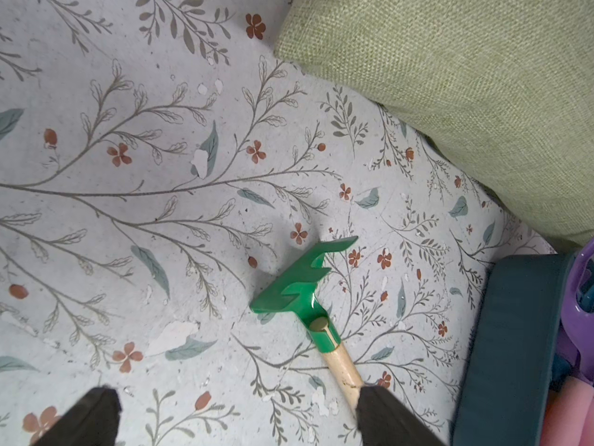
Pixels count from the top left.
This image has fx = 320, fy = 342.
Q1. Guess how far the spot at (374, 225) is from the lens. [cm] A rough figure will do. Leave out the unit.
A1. 27

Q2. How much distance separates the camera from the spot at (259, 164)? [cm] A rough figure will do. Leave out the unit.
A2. 21

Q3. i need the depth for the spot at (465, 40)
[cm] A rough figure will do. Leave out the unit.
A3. 18

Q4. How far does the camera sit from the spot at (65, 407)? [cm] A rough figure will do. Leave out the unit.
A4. 14

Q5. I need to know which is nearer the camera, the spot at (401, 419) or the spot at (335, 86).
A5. spot at (401, 419)

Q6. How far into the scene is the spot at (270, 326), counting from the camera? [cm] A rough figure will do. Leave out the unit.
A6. 21

